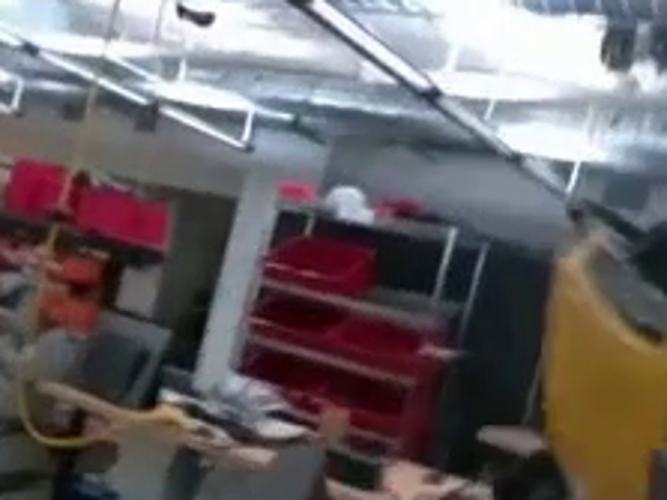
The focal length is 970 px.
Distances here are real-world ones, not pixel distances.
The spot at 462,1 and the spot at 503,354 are 1.8m apart.
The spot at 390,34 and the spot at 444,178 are 1.0m apart.
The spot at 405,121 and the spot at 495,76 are 0.6m apart.
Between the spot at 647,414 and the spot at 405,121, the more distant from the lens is the spot at 405,121.
